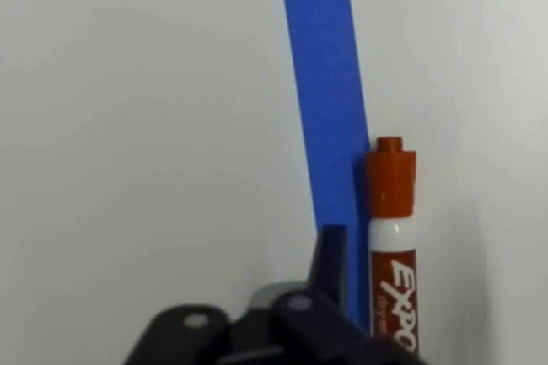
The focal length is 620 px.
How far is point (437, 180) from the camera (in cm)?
22.7
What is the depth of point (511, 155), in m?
0.23
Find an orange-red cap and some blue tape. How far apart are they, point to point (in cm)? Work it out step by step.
Orange-red cap: at (390, 163), depth: about 21.5 cm
Blue tape: at (326, 130), depth: about 22.3 cm
Difference across the image: about 2.6 cm
Depth difference = 22.3 - 21.5 = 0.8 cm
Total distance = sqrt(difference across the image^2 + depth difference^2) = sqrt(2.6^2 + 0.8^2) = 2.7 cm
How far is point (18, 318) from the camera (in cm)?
22.5
